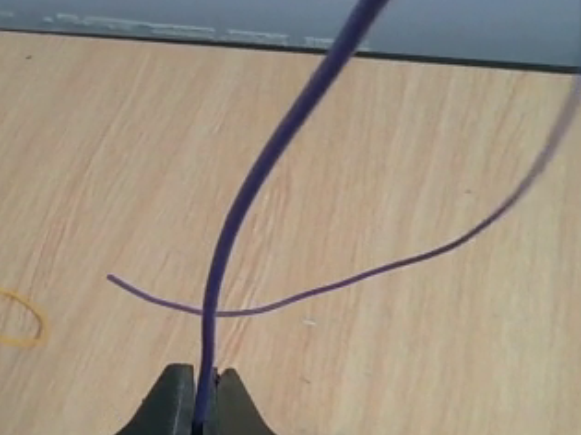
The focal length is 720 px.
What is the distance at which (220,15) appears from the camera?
624 millimetres

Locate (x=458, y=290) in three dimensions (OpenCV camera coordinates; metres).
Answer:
(0.088, 0.040, 0.397)

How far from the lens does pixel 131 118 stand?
50.1cm

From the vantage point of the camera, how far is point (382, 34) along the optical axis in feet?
1.985

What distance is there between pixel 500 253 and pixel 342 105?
15.4cm

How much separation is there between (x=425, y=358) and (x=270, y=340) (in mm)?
79

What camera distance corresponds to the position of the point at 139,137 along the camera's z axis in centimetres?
48.9

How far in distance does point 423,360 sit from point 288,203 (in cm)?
13.0

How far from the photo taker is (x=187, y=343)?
1.230 ft

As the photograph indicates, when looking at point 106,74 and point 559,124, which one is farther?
point 106,74

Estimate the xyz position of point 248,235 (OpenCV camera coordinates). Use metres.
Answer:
(-0.026, 0.011, 0.427)

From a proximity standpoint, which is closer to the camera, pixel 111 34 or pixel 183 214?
pixel 183 214

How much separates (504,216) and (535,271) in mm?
42

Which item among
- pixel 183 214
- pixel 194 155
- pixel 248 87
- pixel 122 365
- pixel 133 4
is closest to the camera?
pixel 122 365

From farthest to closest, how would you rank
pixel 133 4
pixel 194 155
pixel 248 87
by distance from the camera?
pixel 133 4 → pixel 248 87 → pixel 194 155

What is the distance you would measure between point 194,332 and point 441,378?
0.419 feet

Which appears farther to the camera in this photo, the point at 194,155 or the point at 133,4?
the point at 133,4

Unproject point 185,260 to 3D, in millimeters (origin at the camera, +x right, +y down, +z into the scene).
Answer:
(-61, 25, 414)

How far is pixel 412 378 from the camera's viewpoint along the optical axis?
0.360 m

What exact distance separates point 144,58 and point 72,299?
226 millimetres

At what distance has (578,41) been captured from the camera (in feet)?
1.907

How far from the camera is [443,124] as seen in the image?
0.488 metres

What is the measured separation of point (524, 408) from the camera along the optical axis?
1.142ft
